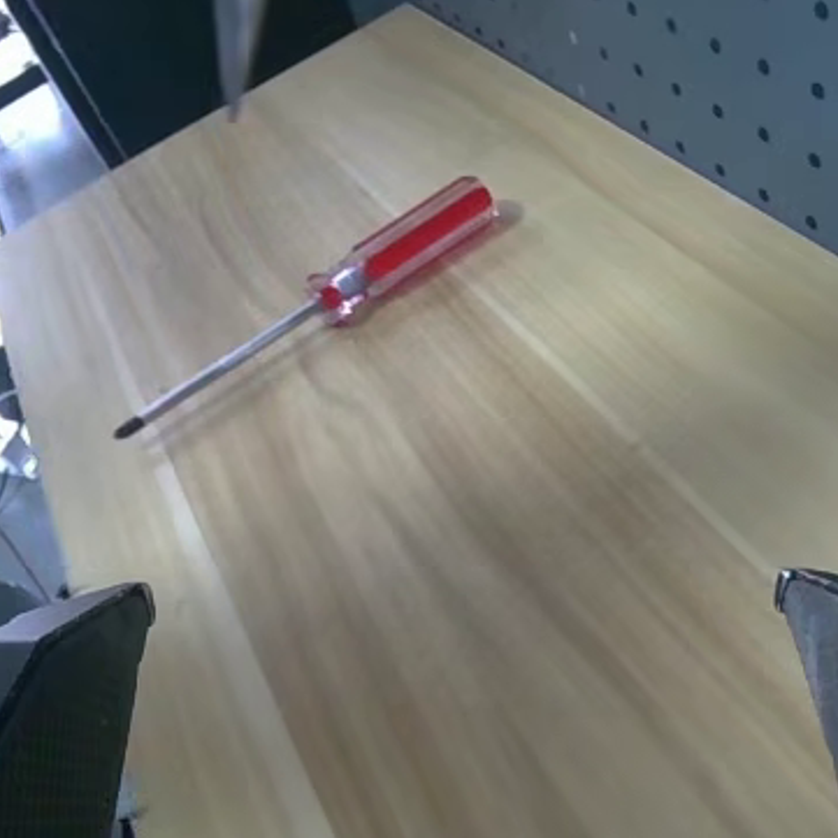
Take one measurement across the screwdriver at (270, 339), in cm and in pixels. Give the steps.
Physical size ≈ 18.0 cm
Endpoints: (125, 438), (488, 191)
Apparent size = √((488 - 125)² + (438 - 191)²) = 439 px
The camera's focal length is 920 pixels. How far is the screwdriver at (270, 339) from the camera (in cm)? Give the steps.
Distance from the camera = focal length × physical size / apparent size = 920 × 18.0 / 439 = 37.7 cm
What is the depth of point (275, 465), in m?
0.344
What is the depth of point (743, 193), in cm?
33.8
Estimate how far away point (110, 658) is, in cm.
9.2
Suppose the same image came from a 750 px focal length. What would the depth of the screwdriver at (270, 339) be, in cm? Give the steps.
Distance from the camera = focal length × physical size / apparent size = 750 × 18.0 / 439 = 30.8 cm
